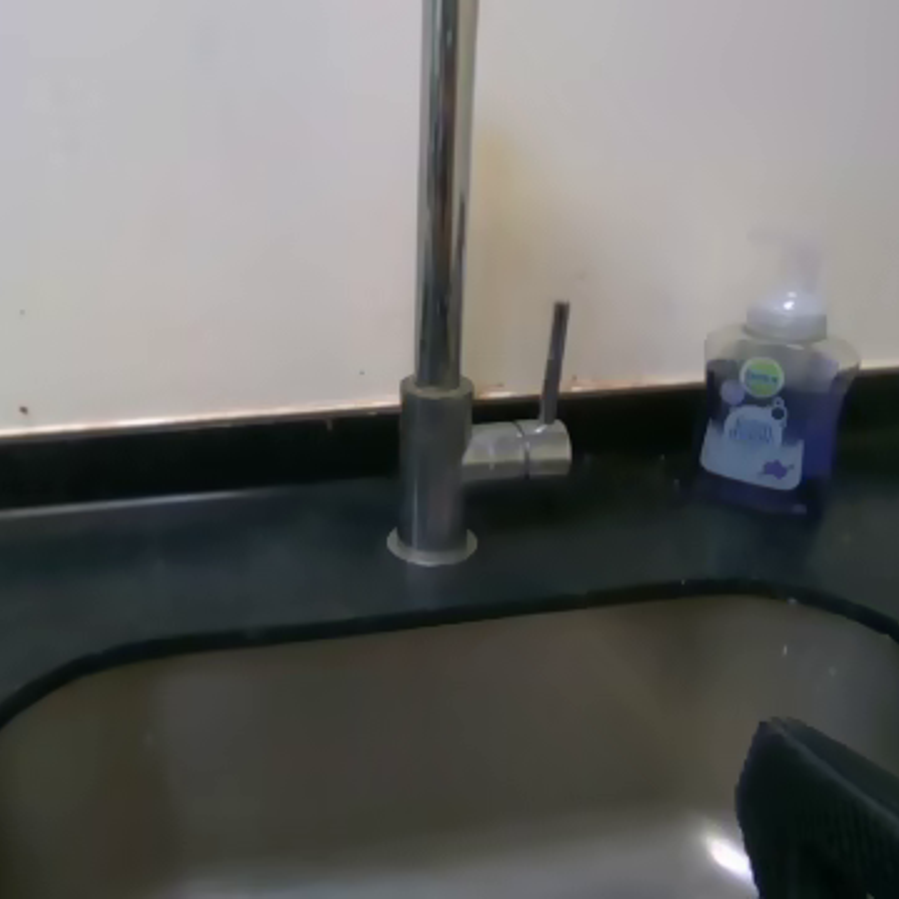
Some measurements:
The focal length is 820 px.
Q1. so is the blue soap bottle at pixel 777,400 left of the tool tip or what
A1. No

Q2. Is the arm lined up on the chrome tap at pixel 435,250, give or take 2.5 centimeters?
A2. No

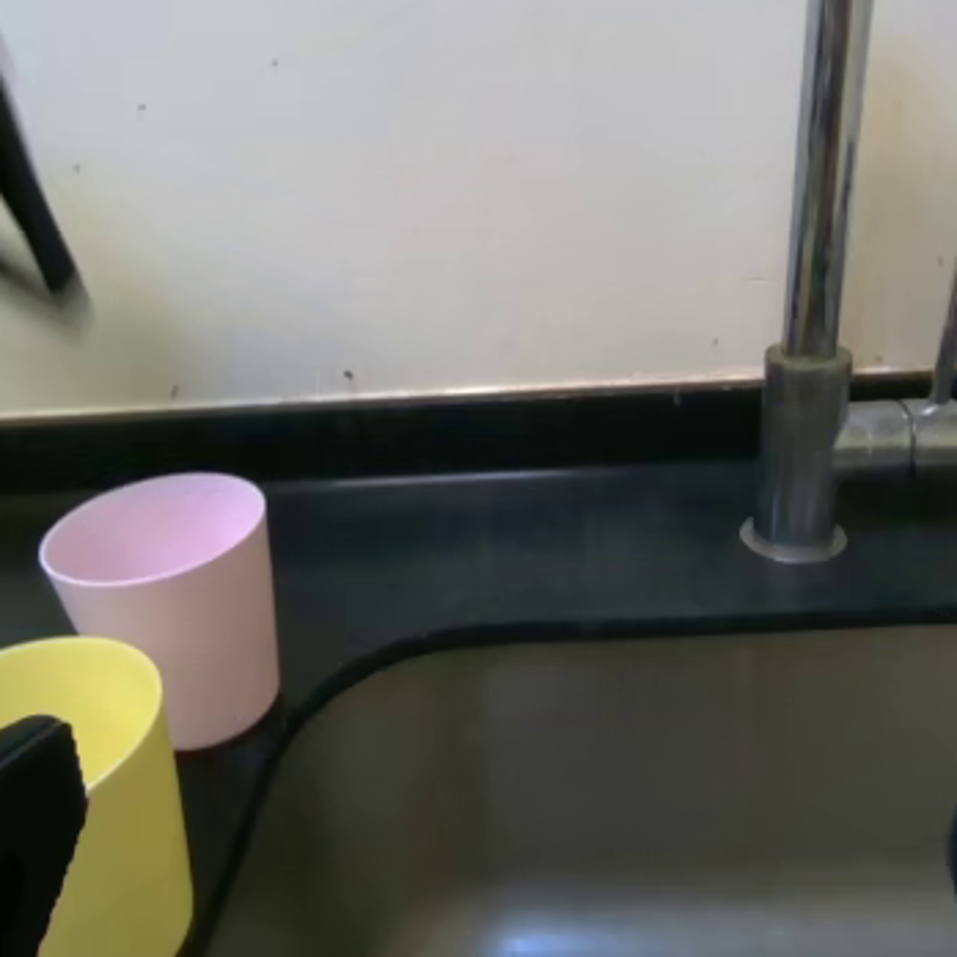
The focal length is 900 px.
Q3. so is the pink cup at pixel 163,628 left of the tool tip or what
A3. Yes

